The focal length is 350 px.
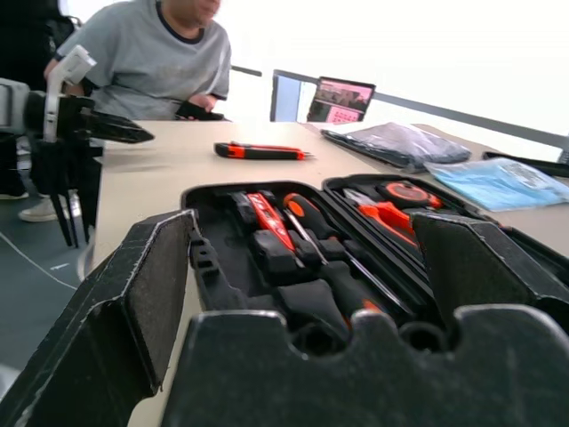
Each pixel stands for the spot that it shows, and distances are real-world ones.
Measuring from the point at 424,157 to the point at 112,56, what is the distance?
791mm

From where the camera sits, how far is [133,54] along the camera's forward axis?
888 mm

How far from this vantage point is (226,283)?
0.738 feet

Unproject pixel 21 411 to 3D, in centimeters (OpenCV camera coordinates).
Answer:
(-3.5, 2.8, 4.7)

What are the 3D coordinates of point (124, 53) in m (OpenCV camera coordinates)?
(-0.394, -0.394, 0.884)

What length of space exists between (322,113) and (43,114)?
35.53 inches

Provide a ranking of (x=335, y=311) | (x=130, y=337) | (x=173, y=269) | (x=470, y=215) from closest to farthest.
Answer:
(x=130, y=337) < (x=173, y=269) < (x=335, y=311) < (x=470, y=215)

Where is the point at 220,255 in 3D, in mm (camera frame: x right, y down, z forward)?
(-47, 36, 276)

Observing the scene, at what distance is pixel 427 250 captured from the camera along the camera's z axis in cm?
9.5

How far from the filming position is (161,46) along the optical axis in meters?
0.903

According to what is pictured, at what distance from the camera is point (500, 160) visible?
0.560 meters

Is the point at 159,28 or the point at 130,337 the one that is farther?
the point at 159,28

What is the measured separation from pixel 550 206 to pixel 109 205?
58.3 centimetres

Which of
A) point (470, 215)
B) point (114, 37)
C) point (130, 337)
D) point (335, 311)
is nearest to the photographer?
point (130, 337)

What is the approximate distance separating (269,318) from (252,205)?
0.926 feet

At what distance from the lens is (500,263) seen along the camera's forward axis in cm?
6.4

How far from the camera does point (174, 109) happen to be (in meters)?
0.952

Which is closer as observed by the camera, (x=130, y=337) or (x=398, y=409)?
(x=398, y=409)

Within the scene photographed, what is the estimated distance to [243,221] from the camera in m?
0.312

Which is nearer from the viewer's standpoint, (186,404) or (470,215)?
(186,404)

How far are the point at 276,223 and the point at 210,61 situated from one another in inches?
31.58

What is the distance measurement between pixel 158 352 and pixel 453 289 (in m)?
0.065

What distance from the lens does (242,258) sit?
0.910 feet
